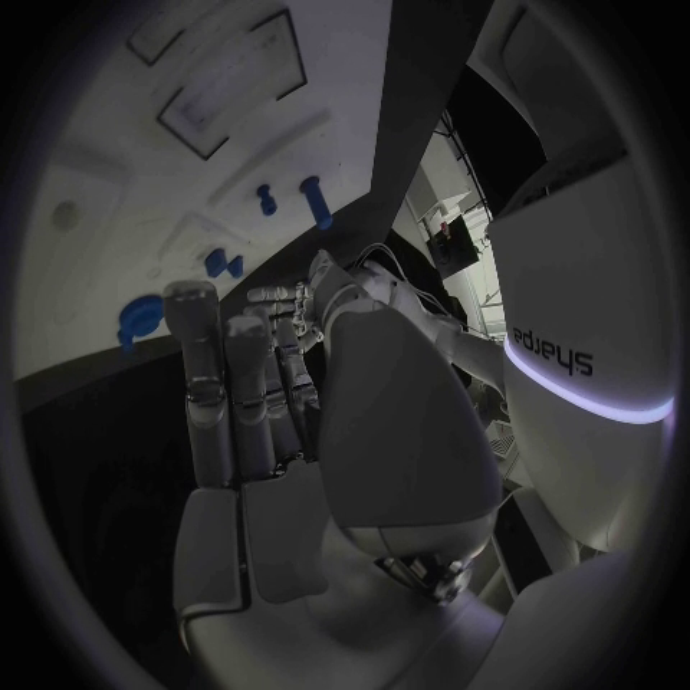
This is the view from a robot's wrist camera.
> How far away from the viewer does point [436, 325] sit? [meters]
Close to 0.52 m.
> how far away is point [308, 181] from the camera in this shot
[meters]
0.16 m from the camera.
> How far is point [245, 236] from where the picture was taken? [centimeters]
Point [245, 236] sits about 19 cm away.
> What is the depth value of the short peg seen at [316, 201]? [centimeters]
16 cm from the camera.
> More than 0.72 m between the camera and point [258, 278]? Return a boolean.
False
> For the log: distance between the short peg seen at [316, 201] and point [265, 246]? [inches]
Around 4 in, point to point.
